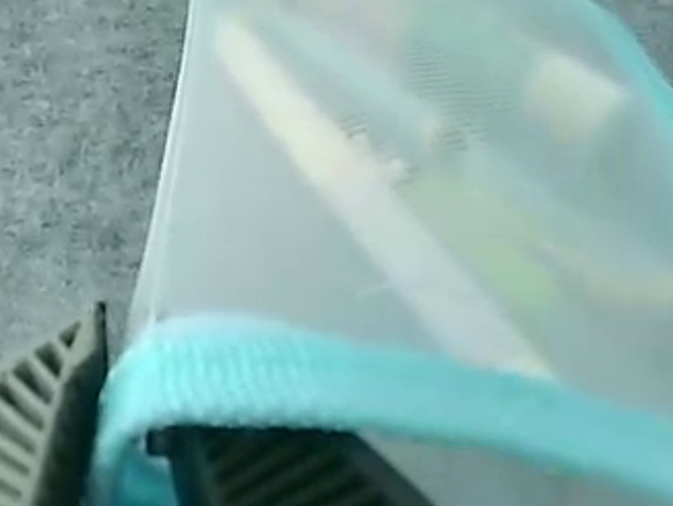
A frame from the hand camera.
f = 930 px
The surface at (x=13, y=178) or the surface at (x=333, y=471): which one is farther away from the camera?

surface at (x=13, y=178)

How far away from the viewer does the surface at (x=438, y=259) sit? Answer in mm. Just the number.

213

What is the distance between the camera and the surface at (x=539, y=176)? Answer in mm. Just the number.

224

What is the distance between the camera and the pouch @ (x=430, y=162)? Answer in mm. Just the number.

221

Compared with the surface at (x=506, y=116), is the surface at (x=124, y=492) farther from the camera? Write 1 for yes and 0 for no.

0

